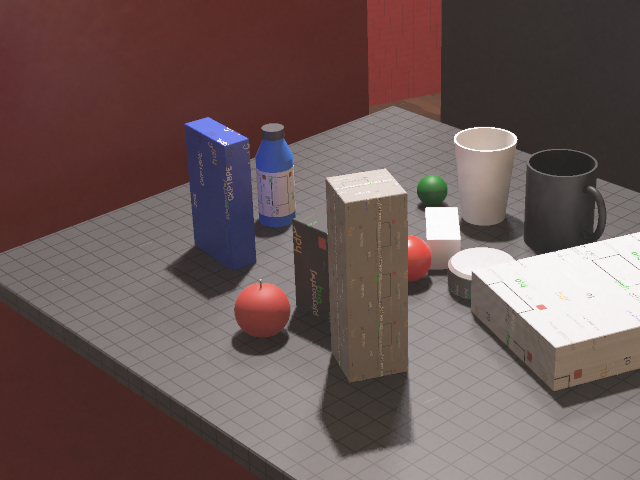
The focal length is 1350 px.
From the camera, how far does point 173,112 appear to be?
200.4 centimetres

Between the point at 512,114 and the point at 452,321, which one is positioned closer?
the point at 452,321

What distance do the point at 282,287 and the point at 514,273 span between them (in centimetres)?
29.4

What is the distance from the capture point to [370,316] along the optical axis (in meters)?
1.451

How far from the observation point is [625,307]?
1.497 meters

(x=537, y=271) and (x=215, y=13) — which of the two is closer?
(x=537, y=271)

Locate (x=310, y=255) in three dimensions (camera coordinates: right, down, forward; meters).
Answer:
(-0.011, 0.018, 1.582)

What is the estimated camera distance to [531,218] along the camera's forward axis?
173.4cm

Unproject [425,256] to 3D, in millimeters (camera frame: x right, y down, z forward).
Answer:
(130, 20, 1656)

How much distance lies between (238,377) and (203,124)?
14.55 inches

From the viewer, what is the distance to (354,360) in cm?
147.0

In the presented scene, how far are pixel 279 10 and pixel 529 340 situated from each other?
81.4 cm

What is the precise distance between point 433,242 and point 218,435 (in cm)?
42.3

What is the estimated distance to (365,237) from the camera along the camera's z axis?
1406 millimetres

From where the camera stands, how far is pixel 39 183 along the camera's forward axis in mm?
1883

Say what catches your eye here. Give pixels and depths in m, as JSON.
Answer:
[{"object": "ball", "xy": [432, 190], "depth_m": 1.848}]

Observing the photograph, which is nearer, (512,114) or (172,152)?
(172,152)

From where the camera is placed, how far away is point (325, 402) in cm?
144.9
